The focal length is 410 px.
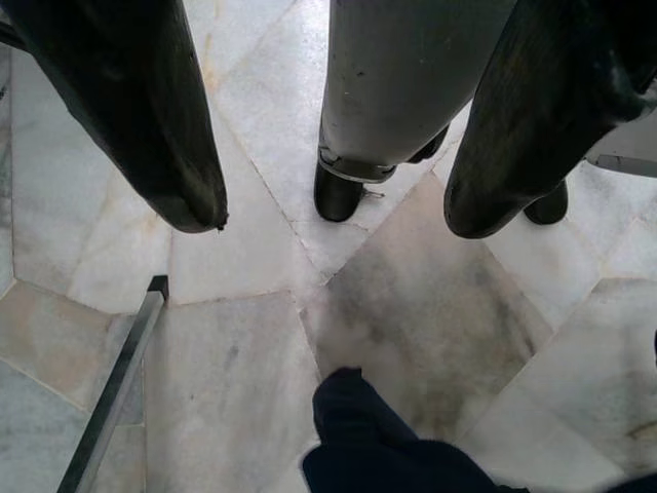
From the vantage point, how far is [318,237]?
0.617m

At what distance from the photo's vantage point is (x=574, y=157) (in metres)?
0.067

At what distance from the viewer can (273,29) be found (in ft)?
2.039

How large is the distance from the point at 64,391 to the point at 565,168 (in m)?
0.739

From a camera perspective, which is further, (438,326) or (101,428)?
(438,326)

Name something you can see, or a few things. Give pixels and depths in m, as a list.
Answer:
- marble floor [412,330]: 0.618 m

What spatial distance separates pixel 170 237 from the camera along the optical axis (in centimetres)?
61.9

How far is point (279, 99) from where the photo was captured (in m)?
0.617

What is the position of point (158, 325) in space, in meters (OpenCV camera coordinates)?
(-0.254, 0.105, 0.616)

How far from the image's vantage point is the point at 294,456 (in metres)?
0.618

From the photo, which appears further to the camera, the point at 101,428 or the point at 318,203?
the point at 318,203

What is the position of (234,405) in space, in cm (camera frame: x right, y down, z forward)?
(-14.0, 22.5, 61.5)

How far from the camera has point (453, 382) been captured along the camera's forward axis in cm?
61.9

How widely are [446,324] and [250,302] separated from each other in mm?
295

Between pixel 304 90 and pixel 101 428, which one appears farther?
pixel 304 90

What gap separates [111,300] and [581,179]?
0.741 meters

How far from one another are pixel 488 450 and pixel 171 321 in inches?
20.32

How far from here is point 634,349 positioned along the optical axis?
0.626 m
